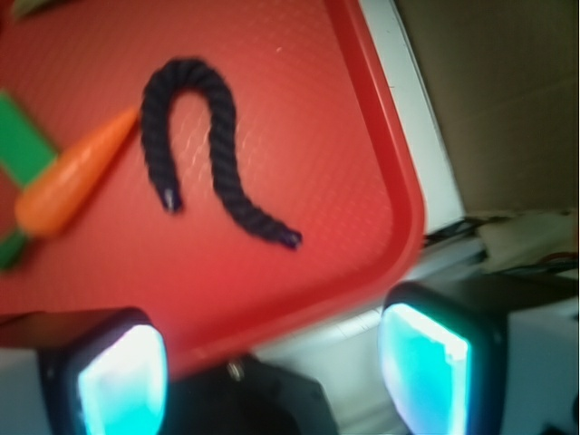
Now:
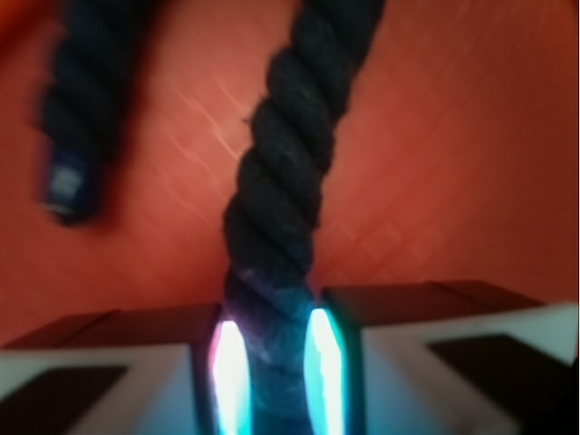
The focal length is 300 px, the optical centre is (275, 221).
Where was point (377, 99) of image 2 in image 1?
[250, 128]
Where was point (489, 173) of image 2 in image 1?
[305, 137]
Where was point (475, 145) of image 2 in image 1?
[295, 129]
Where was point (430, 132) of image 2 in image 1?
[275, 132]
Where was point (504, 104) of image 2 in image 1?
[301, 106]
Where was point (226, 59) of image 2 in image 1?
[189, 138]
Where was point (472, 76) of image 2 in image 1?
[283, 102]
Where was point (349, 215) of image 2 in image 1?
[257, 175]
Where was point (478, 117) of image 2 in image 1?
[292, 117]
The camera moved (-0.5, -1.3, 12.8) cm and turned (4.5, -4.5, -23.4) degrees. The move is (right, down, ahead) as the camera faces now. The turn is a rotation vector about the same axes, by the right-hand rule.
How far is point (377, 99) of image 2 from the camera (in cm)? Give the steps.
In image 1: (250, 128)
Lens distortion: small
With the camera's turn undone = (250, 128) rotated by (-4.5, 4.5, 23.4) degrees = (307, 155)
Disparity in x = 307 - 377 = -70 px
Pixels from centre = 307 - 275 = 32 px
Depth = (focal length * move right - pixels from centre * move ahead) / disparity = (300 * (-0.5) - 32 * 12.8) / (-70) = (-150 - 409.6) / (-70) = -559.6 / (-70) = 8.0 cm
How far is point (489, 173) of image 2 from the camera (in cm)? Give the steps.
In image 1: (305, 137)
Lens distortion: too large to triangulate
Depth by eye ~ 8.1 cm
